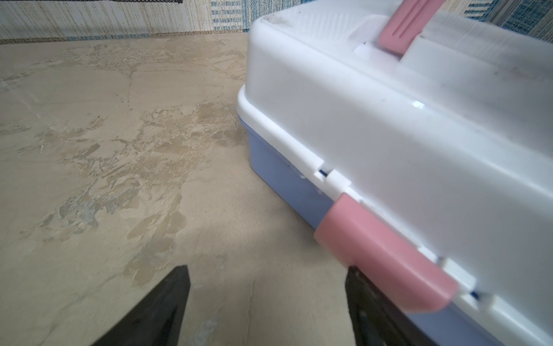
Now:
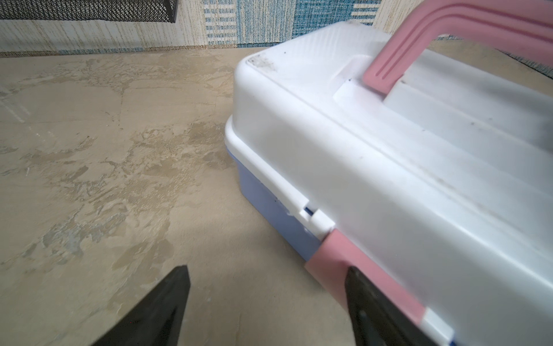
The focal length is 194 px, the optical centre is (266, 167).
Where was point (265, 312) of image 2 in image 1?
[277, 279]
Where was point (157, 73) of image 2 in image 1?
[164, 57]
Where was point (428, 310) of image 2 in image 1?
[448, 261]
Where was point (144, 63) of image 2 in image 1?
[151, 47]
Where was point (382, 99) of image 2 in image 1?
[398, 59]
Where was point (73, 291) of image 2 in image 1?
[90, 258]
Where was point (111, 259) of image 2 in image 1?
[125, 229]
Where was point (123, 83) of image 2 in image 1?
[131, 66]
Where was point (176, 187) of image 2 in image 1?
[186, 164]
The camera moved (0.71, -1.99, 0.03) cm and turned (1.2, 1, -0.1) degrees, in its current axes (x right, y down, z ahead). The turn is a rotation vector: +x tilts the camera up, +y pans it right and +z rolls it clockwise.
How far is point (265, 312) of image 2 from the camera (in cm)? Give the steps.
Match in image 1: (277, 279)
Lens distortion: small, but non-square pixels can throw off triangulation
Depth by eye ≈ 15.2 cm
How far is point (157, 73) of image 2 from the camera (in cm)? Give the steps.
Match in image 1: (164, 57)
Lens distortion: small, but non-square pixels can throw off triangulation
Depth by eye ≈ 34.0 cm
